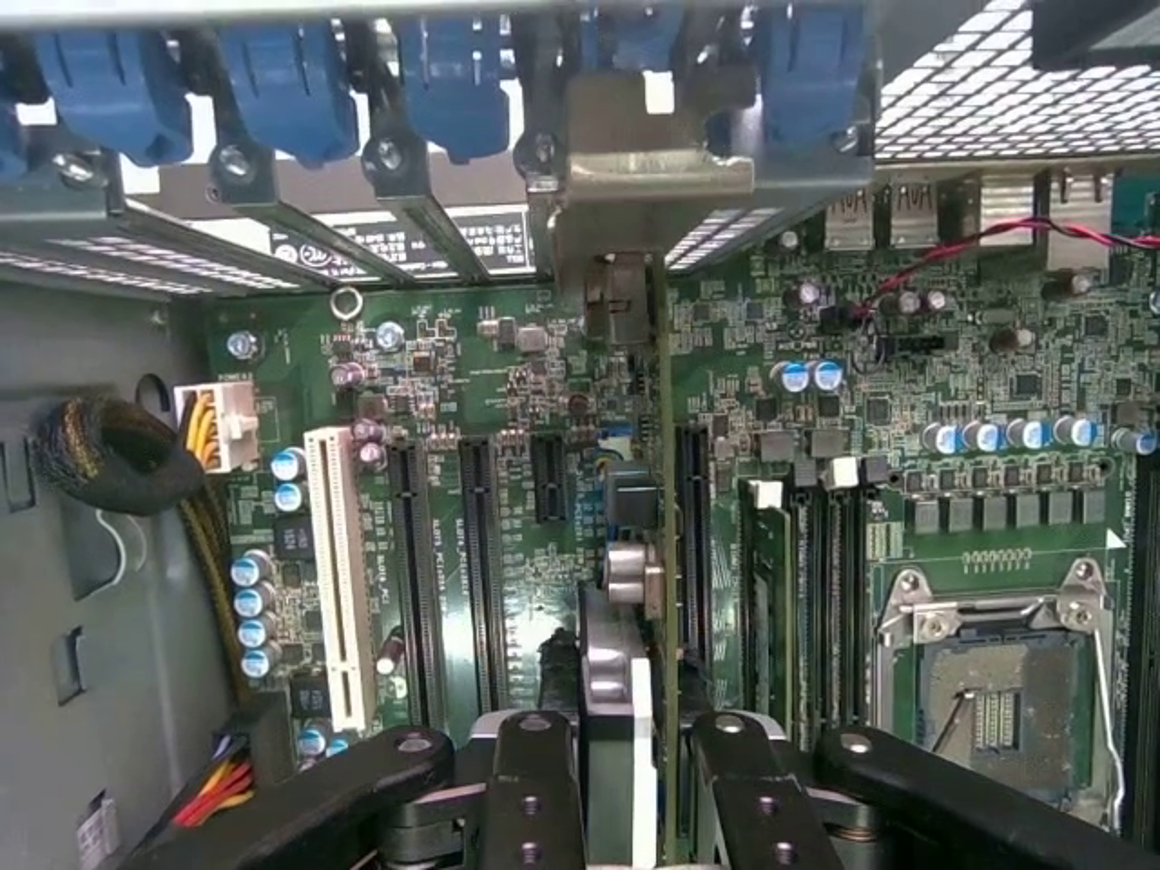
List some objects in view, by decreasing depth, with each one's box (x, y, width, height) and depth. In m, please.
1. black PCIe slot: [836, 489, 34, 236]; 0.211 m
2. green computer motherboard: [210, 248, 950, 577]; 0.210 m
3. black PCIe slot: [676, 426, 38, 241]; 0.205 m
4. black PCIe slot: [459, 437, 49, 275]; 0.204 m
5. black PCIe slot: [388, 444, 58, 285]; 0.203 m
6. blue silver capacitor: [241, 642, 40, 38]; 0.203 m
7. blue silver capacitor: [237, 613, 37, 36]; 0.202 m
8. blue silver capacitor: [234, 580, 42, 40]; 0.201 m
9. blue silver capacitor: [808, 361, 37, 32]; 0.201 m
10. blue silver capacitor: [770, 362, 40, 31]; 0.201 m
11. blue silver capacitor: [230, 549, 44, 38]; 0.200 m
12. blue silver capacitor: [274, 482, 32, 31]; 0.199 m
13. black PCIe slot: [529, 433, 38, 91]; 0.199 m
14. white PCI slot: [304, 428, 71, 302]; 0.194 m
15. blue plastic clip: [582, 7, 101, 64]; 0.084 m
16. blue plastic clip: [752, 4, 114, 145]; 0.081 m
17. blue plastic clip: [393, 16, 118, 147]; 0.081 m
18. blue plastic clip: [34, 31, 158, 136]; 0.080 m
19. blue plastic clip: [219, 22, 140, 145]; 0.080 m

